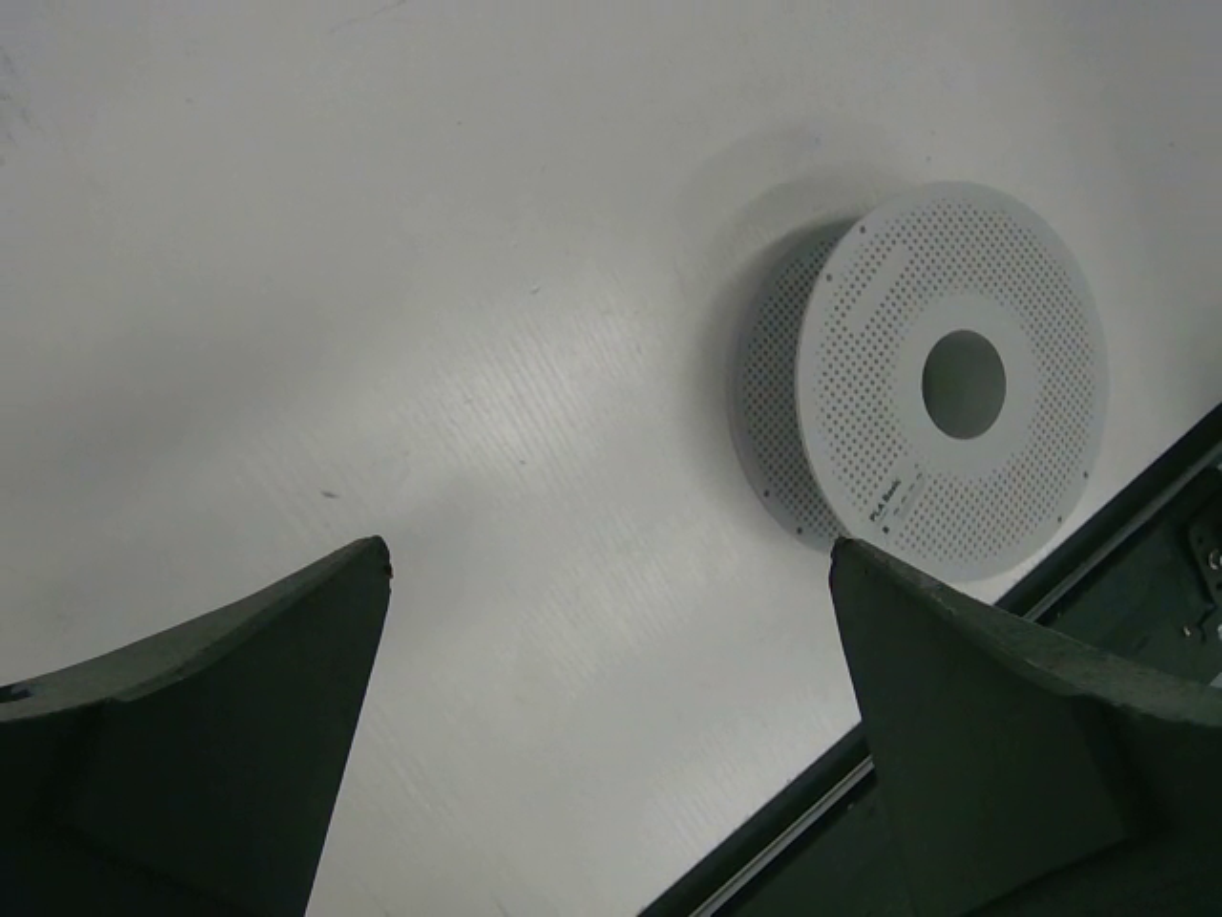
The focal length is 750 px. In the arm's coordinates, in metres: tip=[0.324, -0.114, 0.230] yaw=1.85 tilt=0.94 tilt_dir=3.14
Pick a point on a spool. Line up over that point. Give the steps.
Spool: at (955, 384)
Spot straight below the gripper: (447, 508)
Offset right in the image ≈ 0.262 m
Offset up in the image ≈ 0.064 m
Image right, in the arm's axes = (cos(yaw), sin(yaw)) = (cos(1.85), sin(1.85)) = (-0.276, 0.961)
Image up, in the arm's axes = (-sin(yaw), cos(yaw)) = (-0.961, -0.276)
Move = offset right × image right + offset up × image up = 0.262 × (-0.276, 0.961) + 0.064 × (-0.961, -0.276) = (-0.134, 0.234) m
New position = tip + move = (0.324, -0.114) + (-0.134, 0.234) = (0.190, 0.120) m
Distance to move = √((-0.134)² + 0.234²) = 0.270 m
Lined up already (within 0.02 m)? 0.270 ≥ 0.02, so no
